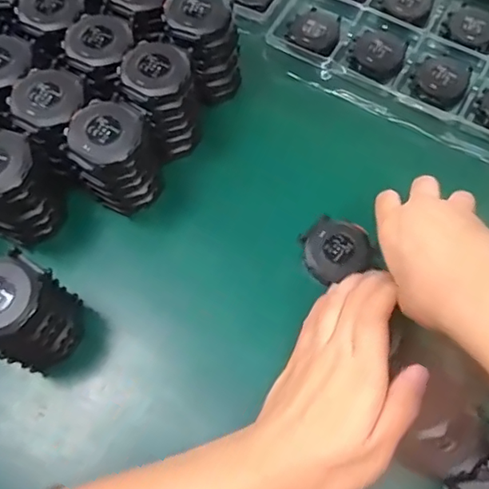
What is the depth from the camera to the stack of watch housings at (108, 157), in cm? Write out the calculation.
Edges: (121, 101), (121, 214)
Real size parallel to the image plane: about 8.1 cm
Apparent size = 214 - 101 = 113 px
Focal length: about 540 px
Distance = focal length * real size / apparent size = 540 * 8.1 / 113 = 38.7 cm
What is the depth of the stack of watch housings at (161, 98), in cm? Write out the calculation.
Edges: (130, 50), (195, 147)
Real size parallel to the image plane: about 8.9 cm
Apparent size = sqrt((195 - 130)^2 + (147 - 50)^2) = 117 px
Distance = focal length * real size / apparent size = 540 * 8.9 / 117 = 41.1 cm
